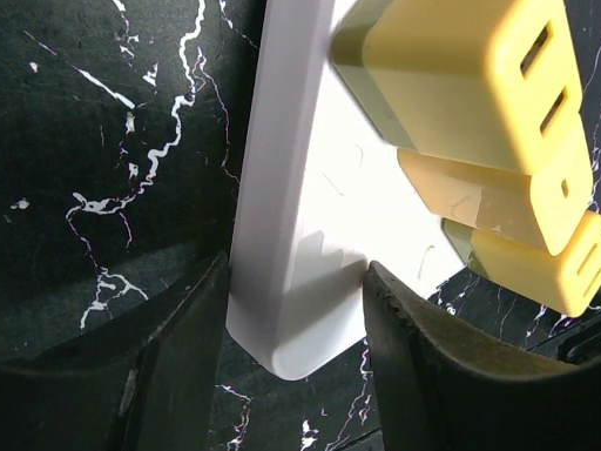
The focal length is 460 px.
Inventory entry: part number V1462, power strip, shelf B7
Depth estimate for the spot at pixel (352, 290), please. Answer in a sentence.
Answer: From the lens, the spot at pixel (352, 290) is about 15.2 centimeters away.
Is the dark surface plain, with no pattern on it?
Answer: No, it has pale veins
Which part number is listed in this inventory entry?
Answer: The listed part number is V1462.
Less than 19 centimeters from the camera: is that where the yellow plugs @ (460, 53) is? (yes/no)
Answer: yes
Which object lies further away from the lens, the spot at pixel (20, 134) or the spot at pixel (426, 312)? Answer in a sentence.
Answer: Between the spot at pixel (426, 312) and the spot at pixel (20, 134), the one that lies farther from the camera is the spot at pixel (20, 134).
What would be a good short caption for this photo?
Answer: Gripper at the end of a pale strip holding yellow blocks
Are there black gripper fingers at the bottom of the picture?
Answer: Yes, two of them
